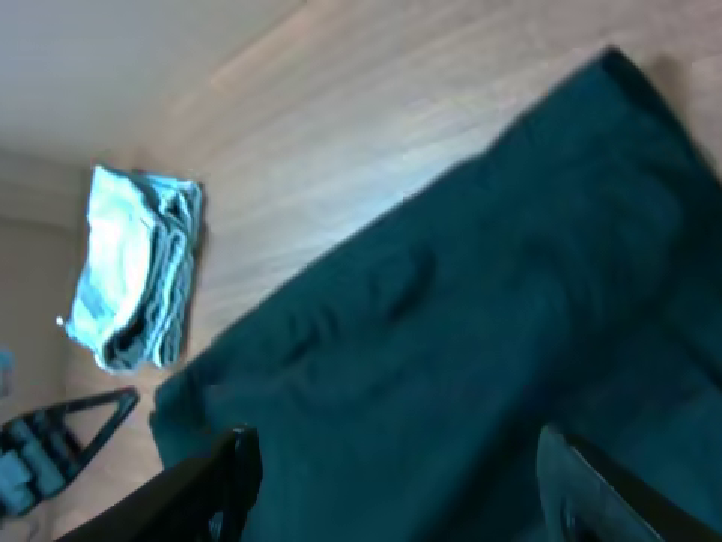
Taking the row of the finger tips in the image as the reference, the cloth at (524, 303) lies above it.
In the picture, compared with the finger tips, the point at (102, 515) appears lower.
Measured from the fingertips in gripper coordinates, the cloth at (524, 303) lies 6.2 cm right, 4.6 cm down and 14.4 cm forward.
